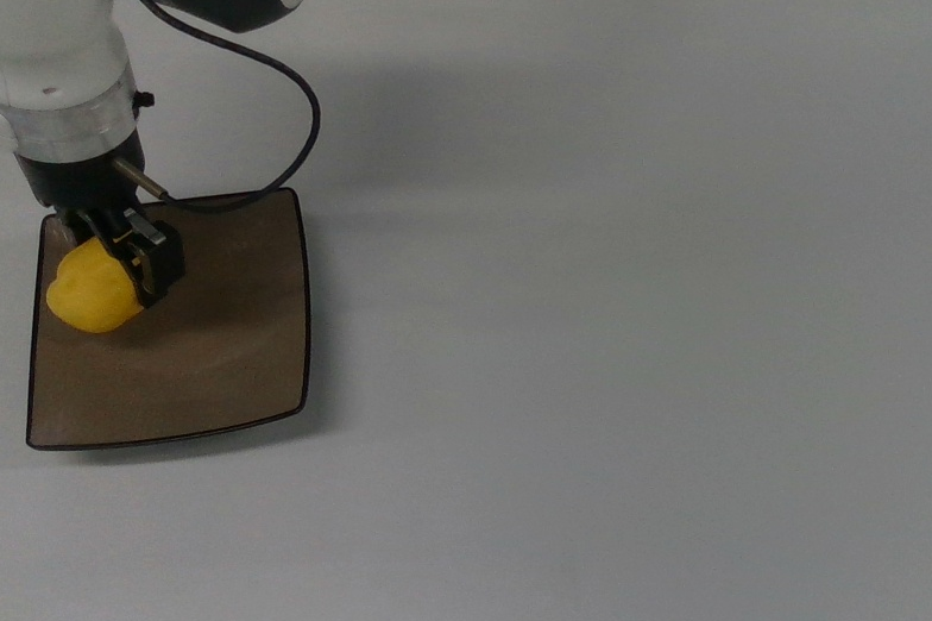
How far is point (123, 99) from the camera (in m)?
0.647
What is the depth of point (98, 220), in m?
0.731
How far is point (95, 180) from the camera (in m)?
0.683
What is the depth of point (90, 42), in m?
0.597
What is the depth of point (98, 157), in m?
0.674
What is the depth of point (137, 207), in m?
0.728
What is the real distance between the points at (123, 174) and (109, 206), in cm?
2.6
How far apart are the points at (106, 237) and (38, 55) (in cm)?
18.5
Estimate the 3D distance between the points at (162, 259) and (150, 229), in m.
0.023
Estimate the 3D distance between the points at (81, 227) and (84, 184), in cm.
13.7
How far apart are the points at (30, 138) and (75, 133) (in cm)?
2.6
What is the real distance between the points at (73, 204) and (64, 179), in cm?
2.4
